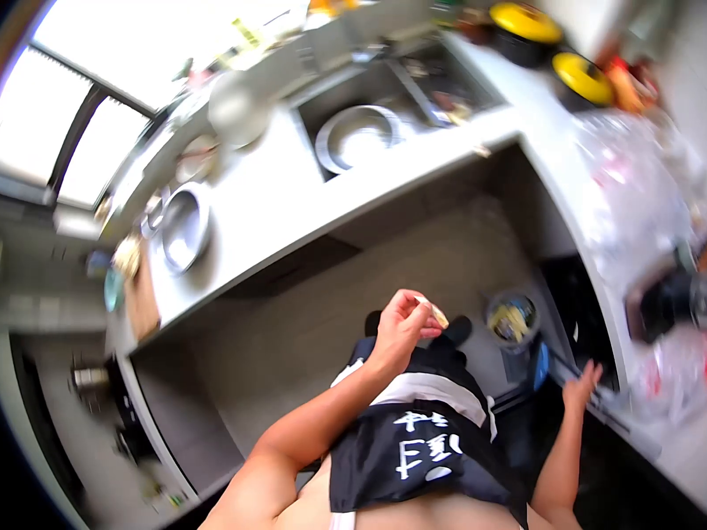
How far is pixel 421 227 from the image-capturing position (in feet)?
4.161

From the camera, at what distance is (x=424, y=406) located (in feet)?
1.305

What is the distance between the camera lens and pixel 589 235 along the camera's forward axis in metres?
0.512

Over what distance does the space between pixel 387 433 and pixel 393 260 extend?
43.40 inches

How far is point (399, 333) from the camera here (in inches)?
14.53

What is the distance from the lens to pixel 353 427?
1.197ft

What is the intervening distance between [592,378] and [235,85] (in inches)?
54.32

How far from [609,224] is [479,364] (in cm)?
93.2

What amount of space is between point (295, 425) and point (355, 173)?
0.660 metres

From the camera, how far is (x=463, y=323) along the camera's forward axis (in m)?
1.230

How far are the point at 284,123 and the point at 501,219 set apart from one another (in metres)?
0.999

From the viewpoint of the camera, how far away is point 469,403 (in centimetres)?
42.2

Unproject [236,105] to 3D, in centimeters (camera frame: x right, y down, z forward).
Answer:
(-44.6, -56.7, 80.1)

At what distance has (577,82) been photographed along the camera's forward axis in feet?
1.352

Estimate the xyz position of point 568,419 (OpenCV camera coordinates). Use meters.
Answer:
(0.427, 0.333, 0.359)

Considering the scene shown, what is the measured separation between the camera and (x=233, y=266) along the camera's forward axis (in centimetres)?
82.5

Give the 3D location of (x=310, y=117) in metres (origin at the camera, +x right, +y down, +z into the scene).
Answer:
(-0.171, -0.534, 0.884)
